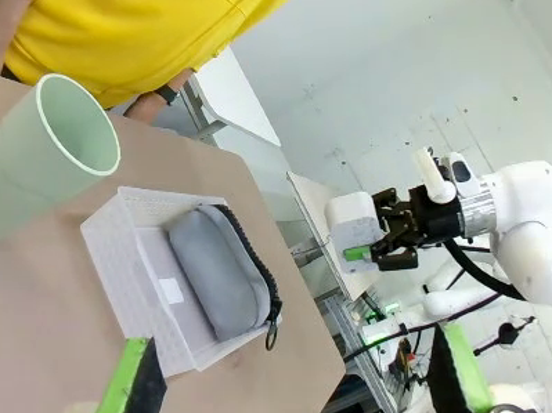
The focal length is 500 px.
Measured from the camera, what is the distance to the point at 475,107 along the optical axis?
316.0 centimetres

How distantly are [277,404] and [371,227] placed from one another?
32.2 cm

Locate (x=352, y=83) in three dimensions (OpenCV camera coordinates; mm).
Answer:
(553, -885, 3519)

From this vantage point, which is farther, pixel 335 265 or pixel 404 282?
pixel 404 282

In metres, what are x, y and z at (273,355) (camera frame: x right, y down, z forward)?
(-0.004, 0.258, 0.841)

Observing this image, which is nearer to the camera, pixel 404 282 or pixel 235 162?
pixel 235 162

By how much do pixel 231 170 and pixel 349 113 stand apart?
8.361 feet

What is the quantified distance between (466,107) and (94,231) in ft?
10.246

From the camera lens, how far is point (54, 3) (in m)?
0.594

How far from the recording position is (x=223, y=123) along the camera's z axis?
1.414m

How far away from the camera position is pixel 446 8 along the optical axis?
317.4cm

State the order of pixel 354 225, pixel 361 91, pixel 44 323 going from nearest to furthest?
pixel 44 323, pixel 354 225, pixel 361 91

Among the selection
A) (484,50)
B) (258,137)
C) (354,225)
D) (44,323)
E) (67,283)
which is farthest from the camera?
(484,50)

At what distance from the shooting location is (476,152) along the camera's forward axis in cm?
315.1

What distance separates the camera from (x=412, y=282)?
3195 millimetres

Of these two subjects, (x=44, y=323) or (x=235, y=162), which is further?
(x=235, y=162)

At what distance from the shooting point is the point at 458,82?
3.211 metres

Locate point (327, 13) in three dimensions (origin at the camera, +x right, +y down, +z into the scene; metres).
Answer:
(0.307, -1.135, 2.791)

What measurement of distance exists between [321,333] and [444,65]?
269.6cm

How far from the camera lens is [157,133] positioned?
2.803 feet

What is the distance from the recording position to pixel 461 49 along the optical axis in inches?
126.08

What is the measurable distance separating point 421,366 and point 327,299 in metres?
0.807

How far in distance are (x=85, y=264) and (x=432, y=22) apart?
3.354 metres
